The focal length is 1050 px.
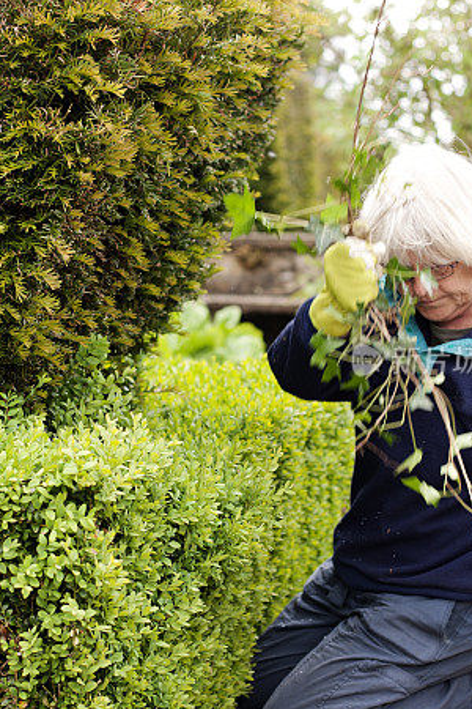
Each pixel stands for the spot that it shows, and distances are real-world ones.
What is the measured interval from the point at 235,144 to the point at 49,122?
904mm

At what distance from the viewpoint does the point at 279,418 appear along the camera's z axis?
3.23 m

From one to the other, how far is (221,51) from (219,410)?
40.9 inches

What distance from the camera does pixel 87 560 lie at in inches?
82.2

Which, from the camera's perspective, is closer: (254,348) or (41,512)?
(41,512)

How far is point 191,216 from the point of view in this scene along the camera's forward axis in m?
2.96

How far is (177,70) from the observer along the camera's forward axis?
254cm

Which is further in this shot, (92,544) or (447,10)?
(447,10)

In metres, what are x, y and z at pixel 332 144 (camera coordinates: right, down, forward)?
(0.81, -1.76, 8.88)

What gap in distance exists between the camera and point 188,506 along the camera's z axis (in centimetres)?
238

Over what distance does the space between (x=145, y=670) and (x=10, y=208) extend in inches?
41.9

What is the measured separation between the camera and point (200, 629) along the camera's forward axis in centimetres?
258

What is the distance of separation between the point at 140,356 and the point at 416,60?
18.3 feet

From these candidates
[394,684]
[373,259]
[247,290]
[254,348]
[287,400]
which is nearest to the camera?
[373,259]

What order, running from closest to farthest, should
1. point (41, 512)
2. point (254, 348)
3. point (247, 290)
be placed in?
1. point (41, 512)
2. point (254, 348)
3. point (247, 290)

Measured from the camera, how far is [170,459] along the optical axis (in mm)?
2356

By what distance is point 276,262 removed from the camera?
968 centimetres

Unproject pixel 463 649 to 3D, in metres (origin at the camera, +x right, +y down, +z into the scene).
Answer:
(0.62, 0.80, 2.90)

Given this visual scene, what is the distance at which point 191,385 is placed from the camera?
348 cm

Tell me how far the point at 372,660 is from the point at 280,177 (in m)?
7.32

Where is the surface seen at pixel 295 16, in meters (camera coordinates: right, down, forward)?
(0.18, -1.01, 3.16)

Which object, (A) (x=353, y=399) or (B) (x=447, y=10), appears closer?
(A) (x=353, y=399)

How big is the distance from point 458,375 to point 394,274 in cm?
39
